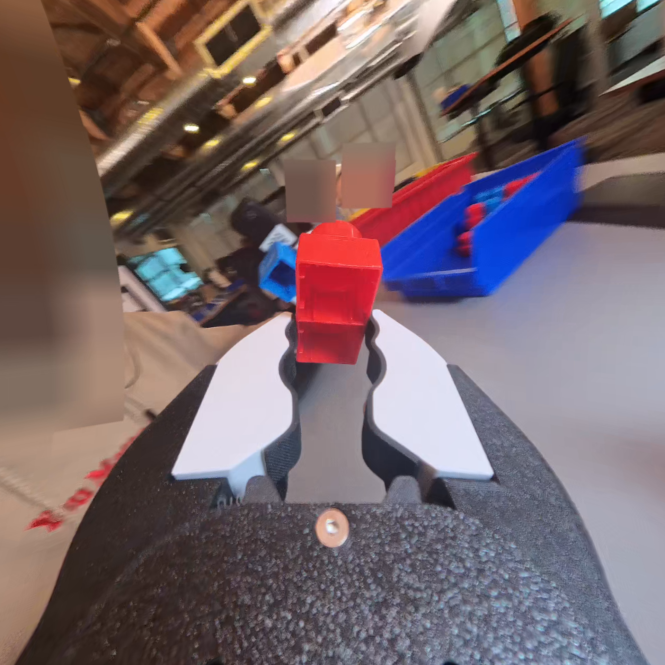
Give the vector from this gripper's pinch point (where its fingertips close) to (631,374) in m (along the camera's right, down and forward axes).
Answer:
(0.226, 0.040, 0.066)

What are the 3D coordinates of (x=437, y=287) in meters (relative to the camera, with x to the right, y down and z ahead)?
(0.165, -0.071, 0.440)

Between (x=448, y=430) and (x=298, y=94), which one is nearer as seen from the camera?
(x=448, y=430)

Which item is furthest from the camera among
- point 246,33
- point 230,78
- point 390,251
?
point 230,78

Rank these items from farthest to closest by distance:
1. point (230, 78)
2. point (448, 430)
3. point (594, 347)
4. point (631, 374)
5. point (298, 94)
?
point (298, 94) → point (230, 78) → point (594, 347) → point (631, 374) → point (448, 430)

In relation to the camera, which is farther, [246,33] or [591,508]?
[246,33]

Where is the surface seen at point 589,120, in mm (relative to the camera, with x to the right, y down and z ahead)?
(3682, -3037, 3994)

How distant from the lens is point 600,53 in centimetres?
388.2

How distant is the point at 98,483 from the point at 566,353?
43.3 cm

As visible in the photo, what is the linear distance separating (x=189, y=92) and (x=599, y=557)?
13.589ft

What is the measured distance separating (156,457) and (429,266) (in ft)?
1.96

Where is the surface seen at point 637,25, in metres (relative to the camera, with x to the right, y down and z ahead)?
(4.145, -4.168, 3.788)

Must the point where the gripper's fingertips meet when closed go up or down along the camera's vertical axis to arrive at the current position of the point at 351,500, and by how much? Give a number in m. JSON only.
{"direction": "down", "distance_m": 0.158}

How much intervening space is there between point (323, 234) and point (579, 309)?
31.2 centimetres

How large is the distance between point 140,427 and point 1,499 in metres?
0.11

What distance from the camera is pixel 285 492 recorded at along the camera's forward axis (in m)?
0.29

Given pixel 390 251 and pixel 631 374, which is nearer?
pixel 631 374

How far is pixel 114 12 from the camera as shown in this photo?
2.38 meters

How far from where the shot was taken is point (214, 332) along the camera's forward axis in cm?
52.6

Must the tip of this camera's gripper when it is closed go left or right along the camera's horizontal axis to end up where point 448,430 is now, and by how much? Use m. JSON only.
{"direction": "right", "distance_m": 0.030}

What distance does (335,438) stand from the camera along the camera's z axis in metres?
0.32

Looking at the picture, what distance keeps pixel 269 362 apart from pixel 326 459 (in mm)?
248

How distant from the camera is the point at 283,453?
0.232 ft

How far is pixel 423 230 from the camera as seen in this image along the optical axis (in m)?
0.57

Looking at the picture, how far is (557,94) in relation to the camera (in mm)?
2653

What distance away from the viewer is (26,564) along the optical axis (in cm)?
19.1

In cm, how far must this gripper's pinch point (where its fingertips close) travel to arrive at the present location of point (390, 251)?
44.1
